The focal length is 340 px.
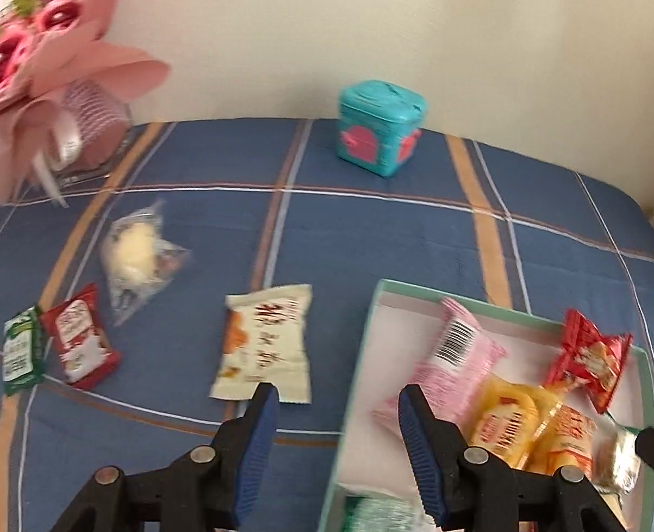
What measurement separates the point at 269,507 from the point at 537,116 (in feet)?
1.84

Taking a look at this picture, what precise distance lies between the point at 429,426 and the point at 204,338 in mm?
201

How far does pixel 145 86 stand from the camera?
10.07 inches

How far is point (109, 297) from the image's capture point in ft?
0.84

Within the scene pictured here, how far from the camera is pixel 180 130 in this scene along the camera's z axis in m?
0.42

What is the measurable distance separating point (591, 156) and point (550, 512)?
58.9 centimetres

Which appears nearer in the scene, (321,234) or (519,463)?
(519,463)

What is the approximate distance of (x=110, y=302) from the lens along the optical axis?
25.4 centimetres

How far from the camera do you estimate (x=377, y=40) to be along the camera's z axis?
345 millimetres

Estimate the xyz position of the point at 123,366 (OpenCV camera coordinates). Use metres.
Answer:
(-0.164, 0.075, 0.222)

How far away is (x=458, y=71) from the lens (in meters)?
0.36

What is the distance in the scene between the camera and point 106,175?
36.3 cm

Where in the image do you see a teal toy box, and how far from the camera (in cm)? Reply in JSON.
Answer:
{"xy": [379, 128], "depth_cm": 31.9}

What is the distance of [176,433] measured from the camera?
7.71 inches

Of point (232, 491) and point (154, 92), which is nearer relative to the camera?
point (232, 491)

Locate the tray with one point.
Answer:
[359, 385]

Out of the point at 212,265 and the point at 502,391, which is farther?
the point at 212,265

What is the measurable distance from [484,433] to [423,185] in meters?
0.27

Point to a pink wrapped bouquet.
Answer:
(30,62)

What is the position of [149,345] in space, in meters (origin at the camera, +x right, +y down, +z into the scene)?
(-0.142, 0.060, 0.234)
